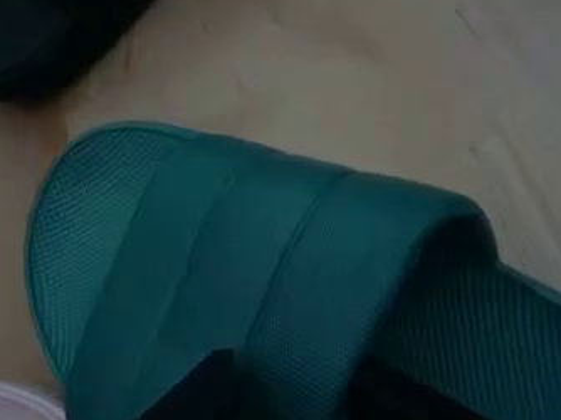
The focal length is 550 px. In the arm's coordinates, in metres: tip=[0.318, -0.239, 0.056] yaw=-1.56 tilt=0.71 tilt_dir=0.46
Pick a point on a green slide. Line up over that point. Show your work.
Green slide: pixel (215, 242)
Spot straight below the gripper: (294, 382)
Gap right in the picture ≈ -0.012 m
Gap up in the picture ≈ 0.026 m
Picture right, in the arm's axes = (cos(yaw), sin(yaw)) = (cos(-1.56), sin(-1.56)) = (0.011, -1.000)
Picture up, in the arm's axes = (-sin(yaw), cos(yaw)) = (1.000, 0.011)
Move = gap right × picture right + gap up × picture up = -0.012 × (0.011, -1.000) + 0.026 × (1.000, 0.011) = (0.026, 0.012) m
Target = tip + move = (0.318, -0.239) + (0.026, 0.012) = (0.344, -0.227) m
Length of the move = √(0.026² + 0.012²) = 0.029 m
Lined up before moving (within 0.02 m)? 0.029 ≥ 0.02, so no
